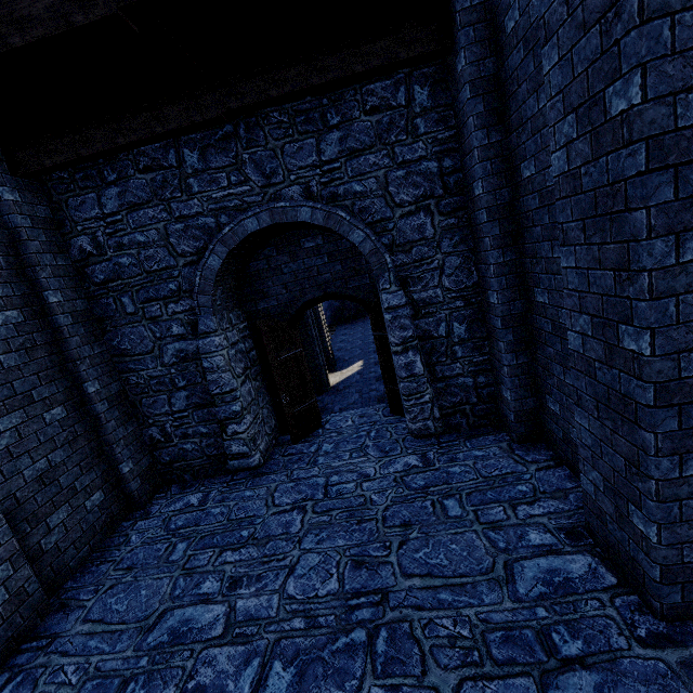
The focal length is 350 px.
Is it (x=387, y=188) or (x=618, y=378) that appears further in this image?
(x=387, y=188)

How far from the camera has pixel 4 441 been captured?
442 centimetres

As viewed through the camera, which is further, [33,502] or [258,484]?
[258,484]

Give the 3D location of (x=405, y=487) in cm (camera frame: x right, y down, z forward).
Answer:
(86, 206, 504)

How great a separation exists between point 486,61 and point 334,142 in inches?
84.6

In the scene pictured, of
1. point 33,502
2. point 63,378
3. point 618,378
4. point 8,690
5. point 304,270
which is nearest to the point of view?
point 618,378

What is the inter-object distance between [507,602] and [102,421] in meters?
6.16

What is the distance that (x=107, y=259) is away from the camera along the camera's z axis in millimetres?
5738

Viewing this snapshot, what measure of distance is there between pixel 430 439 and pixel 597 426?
3331 millimetres

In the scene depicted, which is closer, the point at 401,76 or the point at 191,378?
the point at 401,76

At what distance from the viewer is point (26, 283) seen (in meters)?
5.14

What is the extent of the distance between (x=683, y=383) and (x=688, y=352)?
21cm

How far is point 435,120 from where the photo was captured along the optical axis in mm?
5012

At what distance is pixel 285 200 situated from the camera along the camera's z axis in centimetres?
537

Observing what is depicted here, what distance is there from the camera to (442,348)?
5801 millimetres

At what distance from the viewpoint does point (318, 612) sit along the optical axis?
3.52 meters

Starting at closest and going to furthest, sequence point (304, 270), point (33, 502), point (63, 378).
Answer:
point (33, 502)
point (63, 378)
point (304, 270)

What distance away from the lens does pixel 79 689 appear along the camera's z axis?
3.33 m

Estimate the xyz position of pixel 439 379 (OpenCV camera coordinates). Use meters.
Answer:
(1.59, 0.57, 5.93)

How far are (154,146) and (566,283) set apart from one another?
591cm

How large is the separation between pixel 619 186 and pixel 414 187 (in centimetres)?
342

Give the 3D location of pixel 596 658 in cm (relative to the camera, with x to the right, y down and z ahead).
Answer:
(190, 238, 263)

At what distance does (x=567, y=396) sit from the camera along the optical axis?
423cm
